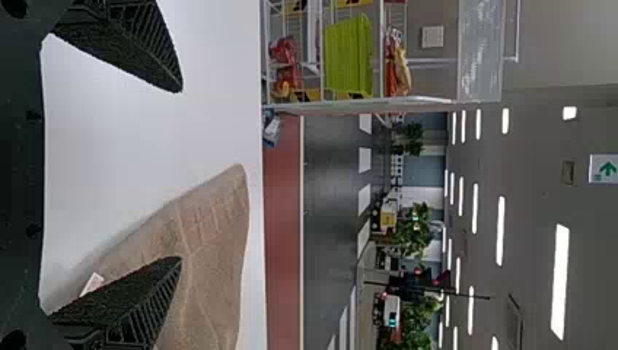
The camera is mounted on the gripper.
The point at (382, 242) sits 345.7 inches from the camera.
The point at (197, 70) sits 15.1 inches from the camera.
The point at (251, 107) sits 20.2 inches from the camera.
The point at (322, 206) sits 160.4 inches from the camera.
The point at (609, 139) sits 109.6 inches from the camera.
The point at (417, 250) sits 348.1 inches from the camera.
